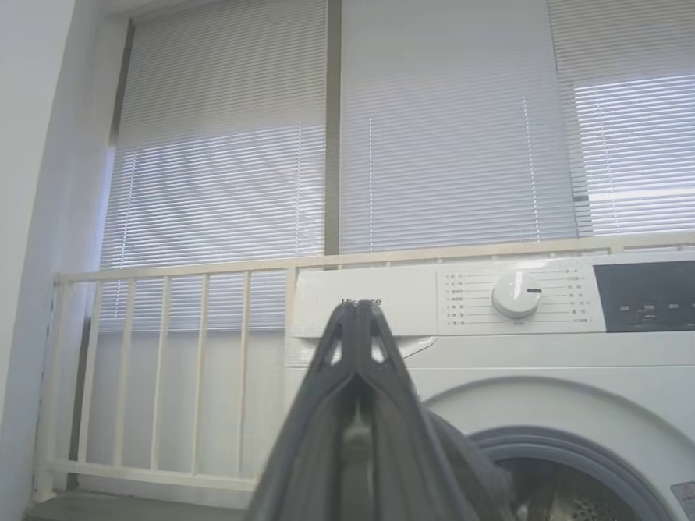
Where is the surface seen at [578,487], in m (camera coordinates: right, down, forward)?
(0.255, 0.252, 0.413)

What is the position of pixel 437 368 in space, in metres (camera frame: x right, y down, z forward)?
(0.104, 0.127, 0.445)

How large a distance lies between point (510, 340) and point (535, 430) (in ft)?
0.32

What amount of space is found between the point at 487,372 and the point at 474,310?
7.0cm

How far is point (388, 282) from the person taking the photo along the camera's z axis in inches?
18.69

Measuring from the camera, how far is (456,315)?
1.474 feet

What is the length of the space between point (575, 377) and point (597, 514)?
151 mm

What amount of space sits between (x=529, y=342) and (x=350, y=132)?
24.11 inches

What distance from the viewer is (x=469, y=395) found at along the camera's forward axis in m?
0.43

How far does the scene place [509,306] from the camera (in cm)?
43.5

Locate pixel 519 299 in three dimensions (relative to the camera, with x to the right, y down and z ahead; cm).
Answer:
(19.8, 4.6, 43.6)

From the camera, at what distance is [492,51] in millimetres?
787

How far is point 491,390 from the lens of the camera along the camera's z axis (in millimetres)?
431

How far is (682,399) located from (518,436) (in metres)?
0.18

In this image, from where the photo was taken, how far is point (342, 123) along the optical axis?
86.4 cm

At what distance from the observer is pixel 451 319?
0.45m

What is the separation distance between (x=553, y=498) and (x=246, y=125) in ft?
3.00

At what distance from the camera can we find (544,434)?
412mm
